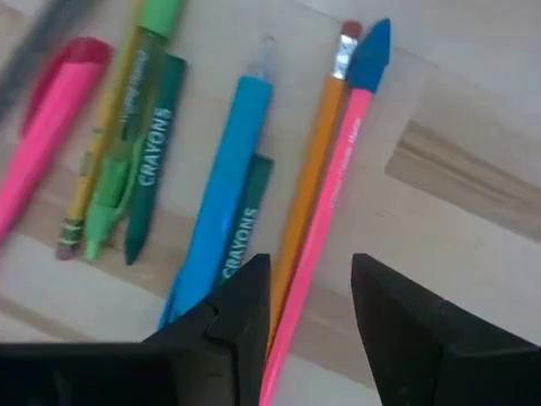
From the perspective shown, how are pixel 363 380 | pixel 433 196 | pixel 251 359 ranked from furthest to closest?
pixel 363 380, pixel 433 196, pixel 251 359

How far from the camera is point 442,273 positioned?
15.2cm

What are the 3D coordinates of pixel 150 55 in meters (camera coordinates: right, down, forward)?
(-0.045, -0.056, 0.139)

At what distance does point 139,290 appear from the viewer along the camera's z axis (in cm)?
16.7

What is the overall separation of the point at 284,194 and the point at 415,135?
56mm

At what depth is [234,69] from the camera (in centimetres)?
14.2

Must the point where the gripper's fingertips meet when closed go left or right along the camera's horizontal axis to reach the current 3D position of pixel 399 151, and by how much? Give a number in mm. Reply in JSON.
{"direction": "right", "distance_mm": 38}

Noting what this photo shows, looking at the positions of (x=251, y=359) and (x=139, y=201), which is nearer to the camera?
(x=251, y=359)

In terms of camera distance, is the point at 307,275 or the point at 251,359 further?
the point at 307,275

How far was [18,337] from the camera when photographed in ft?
0.587

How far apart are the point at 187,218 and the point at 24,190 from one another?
0.229 feet

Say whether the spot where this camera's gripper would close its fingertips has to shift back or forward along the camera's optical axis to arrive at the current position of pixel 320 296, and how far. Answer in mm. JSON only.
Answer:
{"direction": "forward", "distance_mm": 50}

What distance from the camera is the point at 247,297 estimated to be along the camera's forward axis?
0.250 feet

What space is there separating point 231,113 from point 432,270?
0.104 m

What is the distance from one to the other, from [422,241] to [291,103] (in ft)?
0.254

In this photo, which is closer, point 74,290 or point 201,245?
point 201,245

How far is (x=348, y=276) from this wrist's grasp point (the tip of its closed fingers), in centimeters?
5.3

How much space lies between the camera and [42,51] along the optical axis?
0.480 feet

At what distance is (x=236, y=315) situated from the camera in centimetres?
6.9

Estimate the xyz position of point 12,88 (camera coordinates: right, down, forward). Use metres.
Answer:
(-0.106, -0.047, 0.151)

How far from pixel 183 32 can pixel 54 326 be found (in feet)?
0.481

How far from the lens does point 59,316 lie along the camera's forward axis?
0.174 metres

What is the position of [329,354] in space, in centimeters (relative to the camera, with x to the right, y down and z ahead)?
(2.7, 6.9, 16.5)

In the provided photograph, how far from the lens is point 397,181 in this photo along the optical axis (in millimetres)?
145

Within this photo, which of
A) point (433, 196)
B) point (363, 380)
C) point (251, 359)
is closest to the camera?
point (251, 359)

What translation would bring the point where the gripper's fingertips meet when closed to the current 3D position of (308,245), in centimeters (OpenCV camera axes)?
(0.3, -0.2, 3.9)

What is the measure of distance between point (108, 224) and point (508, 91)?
0.544 feet
